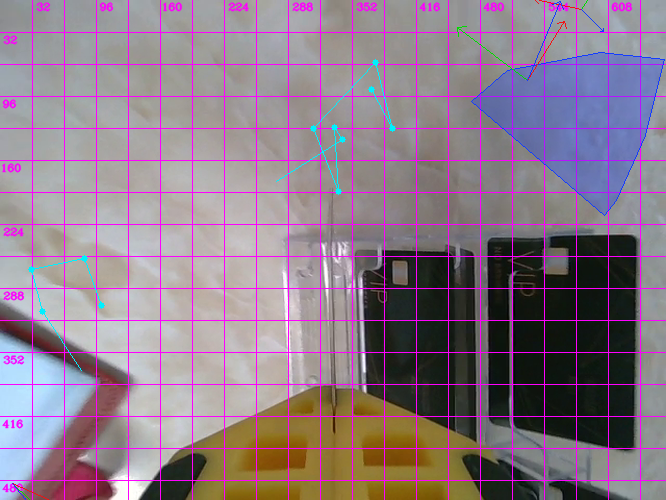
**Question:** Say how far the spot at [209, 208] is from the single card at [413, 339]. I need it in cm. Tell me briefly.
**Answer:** Somewhere around 11.7cm.

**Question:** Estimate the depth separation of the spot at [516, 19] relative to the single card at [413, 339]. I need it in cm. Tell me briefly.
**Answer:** Approximately 7.4cm.

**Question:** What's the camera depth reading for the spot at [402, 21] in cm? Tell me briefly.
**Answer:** 23.2cm, roughly.

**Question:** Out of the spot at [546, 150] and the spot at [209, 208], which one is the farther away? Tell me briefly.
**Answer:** Probably the spot at [546, 150].

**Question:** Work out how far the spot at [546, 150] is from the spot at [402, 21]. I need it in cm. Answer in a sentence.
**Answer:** It comes to 13.0cm.

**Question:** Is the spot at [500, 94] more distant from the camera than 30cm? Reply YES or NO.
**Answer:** NO

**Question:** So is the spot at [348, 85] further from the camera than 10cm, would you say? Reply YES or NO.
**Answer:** YES

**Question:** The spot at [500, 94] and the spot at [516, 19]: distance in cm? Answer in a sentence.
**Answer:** I'd say 5.0cm.

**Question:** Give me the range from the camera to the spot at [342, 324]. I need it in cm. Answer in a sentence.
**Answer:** It's roughly 22.4cm from the lens.

